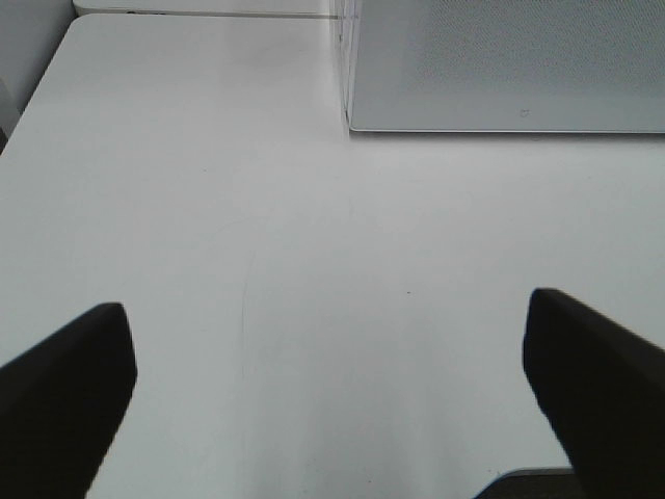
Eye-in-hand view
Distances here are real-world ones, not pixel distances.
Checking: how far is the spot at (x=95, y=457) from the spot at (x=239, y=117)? About 48 cm.
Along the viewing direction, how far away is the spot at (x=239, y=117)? Roughly 56 cm.
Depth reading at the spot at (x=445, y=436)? The spot at (x=445, y=436) sits about 35 cm away.
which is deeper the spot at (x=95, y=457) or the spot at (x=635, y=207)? The spot at (x=635, y=207).
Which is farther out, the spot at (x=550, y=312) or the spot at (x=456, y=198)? It's the spot at (x=456, y=198).
